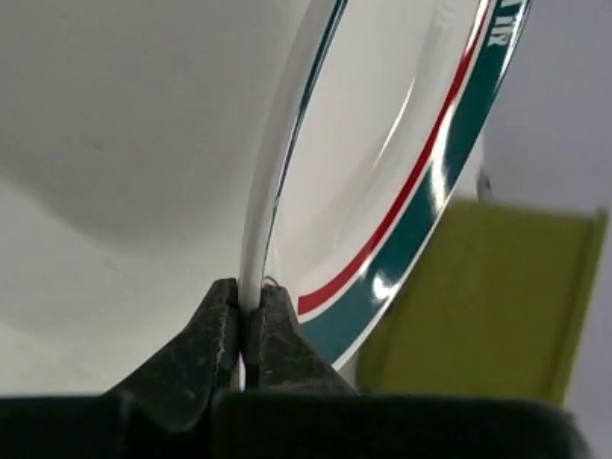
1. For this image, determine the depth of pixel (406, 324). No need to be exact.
approximately 55 centimetres
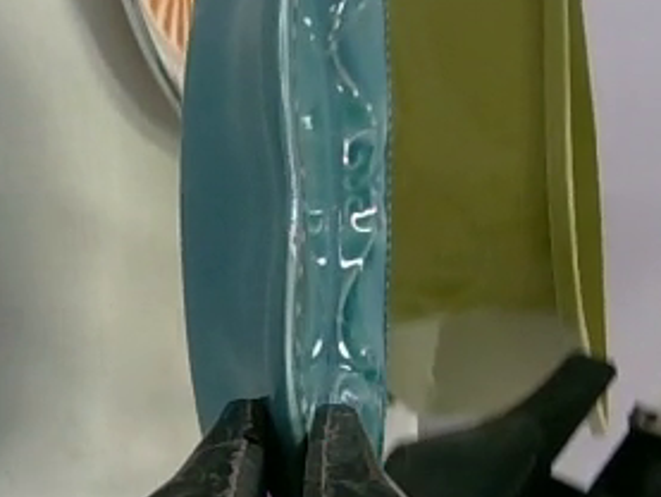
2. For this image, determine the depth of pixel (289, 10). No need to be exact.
approximately 13 centimetres
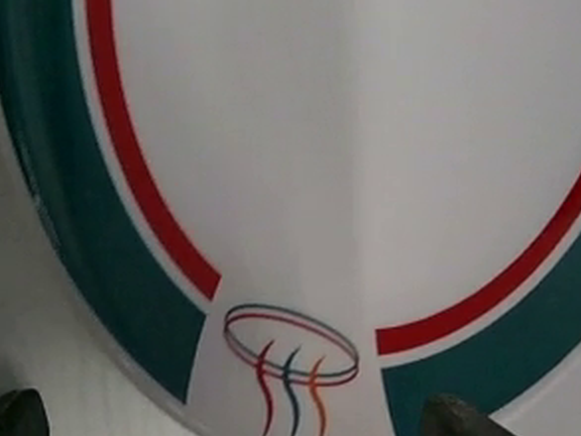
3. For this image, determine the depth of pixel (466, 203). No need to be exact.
approximately 20 centimetres
